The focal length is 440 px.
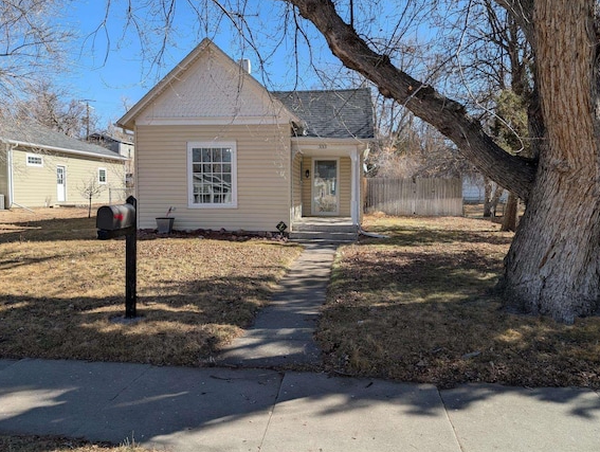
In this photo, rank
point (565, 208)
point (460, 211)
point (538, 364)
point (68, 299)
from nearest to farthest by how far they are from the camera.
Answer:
point (538, 364) < point (565, 208) < point (68, 299) < point (460, 211)

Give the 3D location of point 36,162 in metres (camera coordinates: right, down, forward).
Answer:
(-14.25, -3.44, 23.73)

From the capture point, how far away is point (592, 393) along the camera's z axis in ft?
12.0

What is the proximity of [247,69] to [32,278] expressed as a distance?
943cm

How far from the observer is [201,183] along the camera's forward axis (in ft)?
43.2

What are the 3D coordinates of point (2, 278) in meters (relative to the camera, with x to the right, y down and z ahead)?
(-4.94, 0.88, 7.33)

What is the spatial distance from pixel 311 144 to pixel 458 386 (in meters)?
10.1

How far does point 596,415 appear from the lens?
3294 millimetres

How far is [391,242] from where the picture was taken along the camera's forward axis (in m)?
12.0

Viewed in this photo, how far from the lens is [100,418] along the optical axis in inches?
127

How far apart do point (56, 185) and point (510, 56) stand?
943 inches

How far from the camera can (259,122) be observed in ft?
41.2

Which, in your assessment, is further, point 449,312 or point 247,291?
point 247,291

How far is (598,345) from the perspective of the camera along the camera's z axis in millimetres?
4316

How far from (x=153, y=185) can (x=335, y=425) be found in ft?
37.3

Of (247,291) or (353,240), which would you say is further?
(353,240)

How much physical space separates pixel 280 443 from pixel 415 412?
3.54 ft

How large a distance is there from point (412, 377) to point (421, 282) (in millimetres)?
3448

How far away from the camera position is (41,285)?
22.8 ft

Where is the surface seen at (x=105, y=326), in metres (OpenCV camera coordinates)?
(-2.22, 1.15, 5.04)

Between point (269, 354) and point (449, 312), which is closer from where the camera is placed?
point (269, 354)

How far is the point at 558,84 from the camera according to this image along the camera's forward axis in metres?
4.45

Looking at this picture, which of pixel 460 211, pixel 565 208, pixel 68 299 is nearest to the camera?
pixel 565 208
